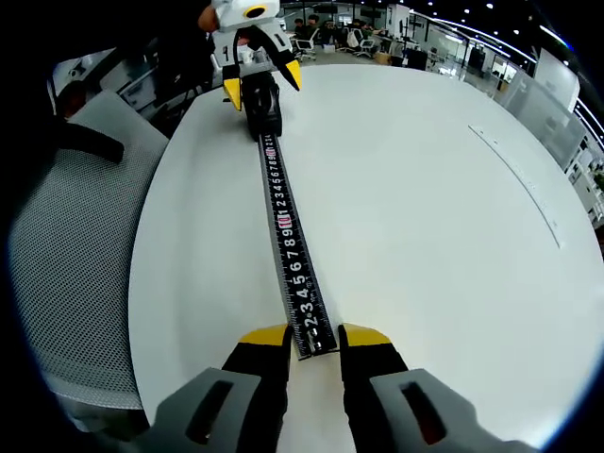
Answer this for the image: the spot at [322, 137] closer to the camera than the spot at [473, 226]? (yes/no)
no
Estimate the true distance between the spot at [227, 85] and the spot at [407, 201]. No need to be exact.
257 millimeters
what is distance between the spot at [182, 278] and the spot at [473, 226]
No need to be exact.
288 millimeters
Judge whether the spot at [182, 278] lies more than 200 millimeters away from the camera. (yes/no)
no
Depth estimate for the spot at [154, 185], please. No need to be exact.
225 millimeters
